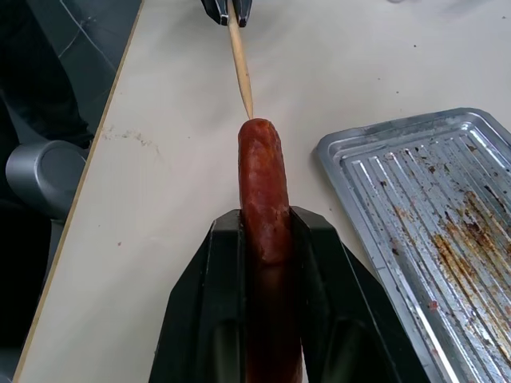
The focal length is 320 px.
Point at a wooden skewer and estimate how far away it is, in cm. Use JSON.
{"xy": [240, 61], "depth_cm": 15.3}
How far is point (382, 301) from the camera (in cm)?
6.2
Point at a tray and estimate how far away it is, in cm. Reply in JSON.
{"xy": [421, 183], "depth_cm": 21.5}
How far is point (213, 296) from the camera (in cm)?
6.1
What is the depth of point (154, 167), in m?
0.23
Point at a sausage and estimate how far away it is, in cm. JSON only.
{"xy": [263, 187], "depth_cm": 9.3}
